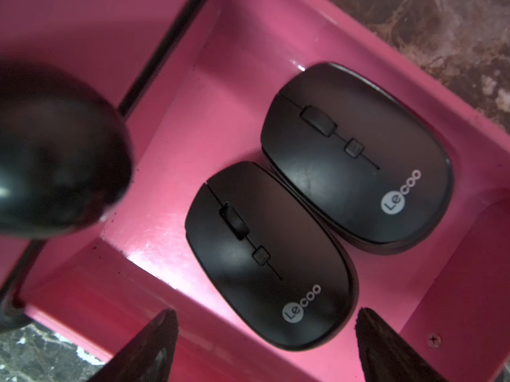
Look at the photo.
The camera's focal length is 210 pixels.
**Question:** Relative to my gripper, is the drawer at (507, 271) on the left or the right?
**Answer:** Right.

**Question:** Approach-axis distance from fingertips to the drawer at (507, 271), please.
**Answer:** About 12 millimetres.

